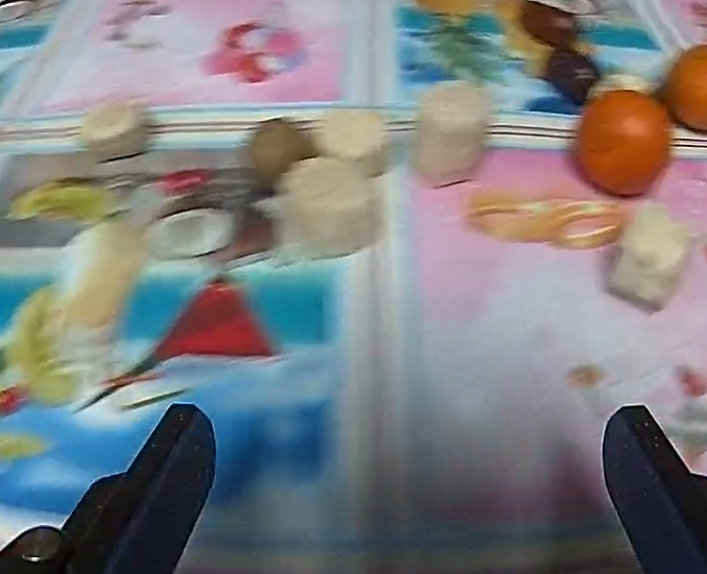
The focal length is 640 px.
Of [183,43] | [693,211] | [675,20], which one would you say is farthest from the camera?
[675,20]

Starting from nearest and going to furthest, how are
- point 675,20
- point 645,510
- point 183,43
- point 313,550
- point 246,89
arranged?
1. point 645,510
2. point 313,550
3. point 246,89
4. point 183,43
5. point 675,20

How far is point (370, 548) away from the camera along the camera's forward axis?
13.3 cm

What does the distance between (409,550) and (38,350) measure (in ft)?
0.36

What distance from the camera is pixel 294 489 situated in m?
0.14

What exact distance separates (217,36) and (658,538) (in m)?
0.24

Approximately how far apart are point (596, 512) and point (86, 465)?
12.1 cm

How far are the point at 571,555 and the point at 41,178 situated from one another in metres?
0.20

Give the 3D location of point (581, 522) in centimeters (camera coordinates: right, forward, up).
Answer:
(5.1, 13.5, -5.5)

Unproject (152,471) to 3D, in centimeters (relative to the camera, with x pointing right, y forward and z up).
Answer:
(-3.1, 9.4, -2.9)

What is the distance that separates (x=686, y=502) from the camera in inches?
3.14

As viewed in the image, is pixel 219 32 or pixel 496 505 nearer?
pixel 496 505

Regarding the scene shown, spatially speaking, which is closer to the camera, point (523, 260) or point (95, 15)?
point (523, 260)

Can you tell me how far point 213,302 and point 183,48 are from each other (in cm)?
13.0

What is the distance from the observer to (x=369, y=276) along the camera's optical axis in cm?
17.7

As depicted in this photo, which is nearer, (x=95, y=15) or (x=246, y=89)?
(x=246, y=89)

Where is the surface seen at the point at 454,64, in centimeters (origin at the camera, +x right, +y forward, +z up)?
(3.9, 24.0, 8.7)

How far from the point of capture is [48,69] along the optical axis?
0.792 ft

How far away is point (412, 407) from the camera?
15.3 centimetres

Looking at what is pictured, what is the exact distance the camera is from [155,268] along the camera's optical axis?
0.18 metres

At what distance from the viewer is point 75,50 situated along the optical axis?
25.0cm

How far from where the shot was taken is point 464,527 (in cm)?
13.5

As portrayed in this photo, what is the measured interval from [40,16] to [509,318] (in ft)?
0.87
